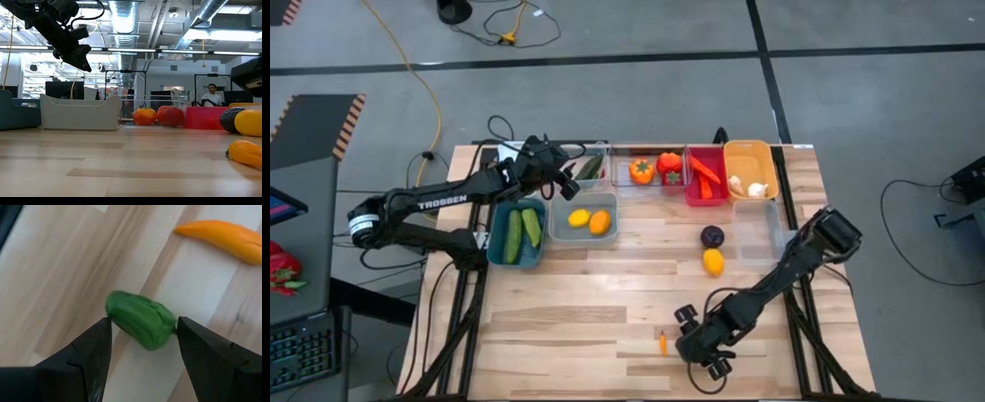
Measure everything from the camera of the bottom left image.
From the jaws, how far left or right is the small green toy pepper at 141,319? Left: 0.1 inches
Camera distance of the small green toy pepper at 141,319? ~3.8 inches
Along the gripper frame's vertical axis, how far is the small green toy pepper at 141,319 from where the gripper points? Up: 0.4 inches
